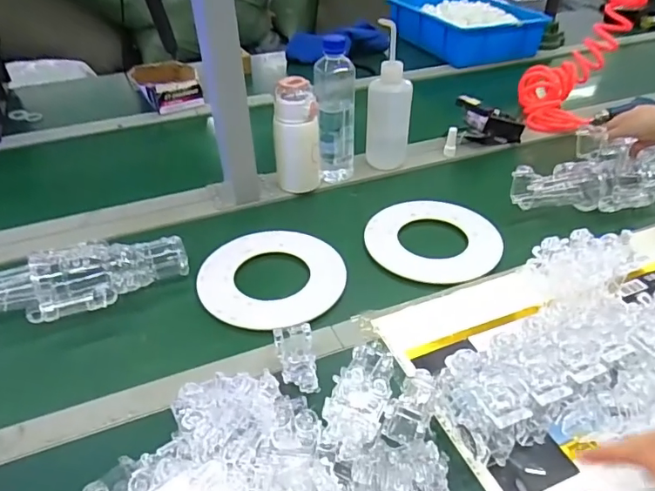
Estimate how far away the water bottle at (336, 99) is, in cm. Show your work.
Edges: (333, 34), (333, 183)
Physical size ~ 23.9 cm
Size in pixels = 183 - 34 = 149 px
Focal length ~ 490 px
Distance = focal length * physical size / size in pixels = 490 * 23.9 / 149 = 78.6 cm
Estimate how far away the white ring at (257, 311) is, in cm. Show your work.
Edges: (198, 294), (345, 265)
Physical size ~ 20.4 cm
Size in pixels = sqrt((345 - 198)**2 + (294 - 265)**2) = 150 px
Distance = focal length * physical size / size in pixels = 490 * 20.4 / 150 = 66.6 cm
